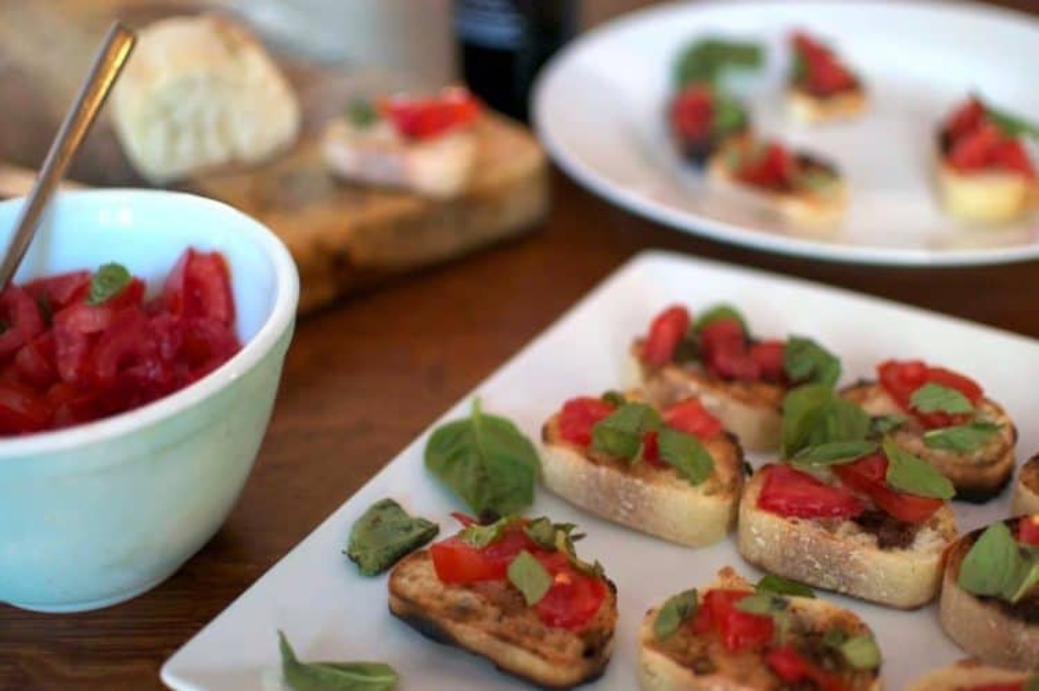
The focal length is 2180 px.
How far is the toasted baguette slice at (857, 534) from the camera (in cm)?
68.5
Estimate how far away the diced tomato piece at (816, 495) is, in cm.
69.5
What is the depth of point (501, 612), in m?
0.655
